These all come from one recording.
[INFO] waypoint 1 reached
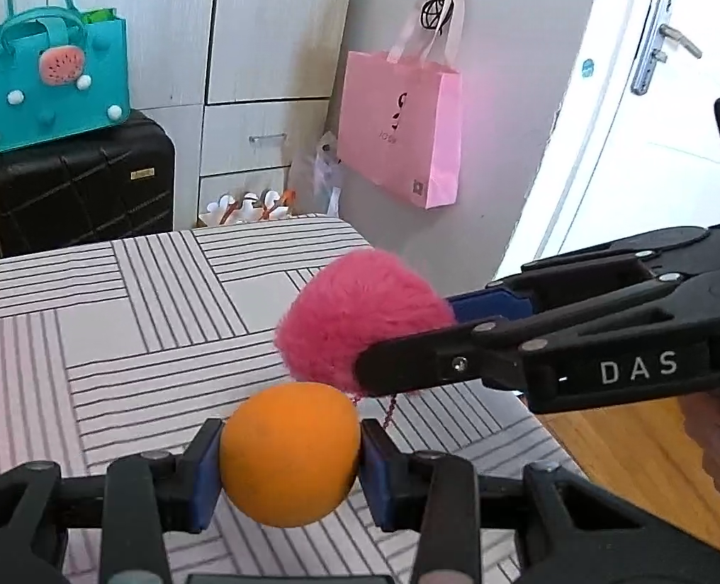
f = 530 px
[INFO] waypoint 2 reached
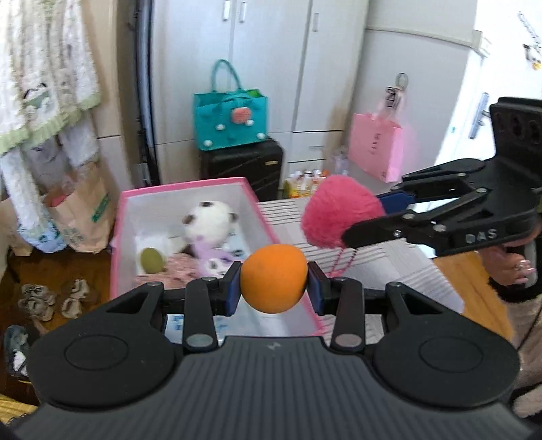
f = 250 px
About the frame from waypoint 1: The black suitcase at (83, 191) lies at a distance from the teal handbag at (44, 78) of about two hundred nineteen millimetres.
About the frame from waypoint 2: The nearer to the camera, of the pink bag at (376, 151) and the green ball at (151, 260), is the green ball.
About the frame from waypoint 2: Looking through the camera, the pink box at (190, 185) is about three hundred ninety-six millimetres away.
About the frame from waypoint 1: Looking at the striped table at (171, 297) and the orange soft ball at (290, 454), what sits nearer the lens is the orange soft ball.
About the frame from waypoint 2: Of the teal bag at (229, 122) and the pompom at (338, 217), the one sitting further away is the teal bag.
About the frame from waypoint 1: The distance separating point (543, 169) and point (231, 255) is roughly six hundred twenty millimetres.
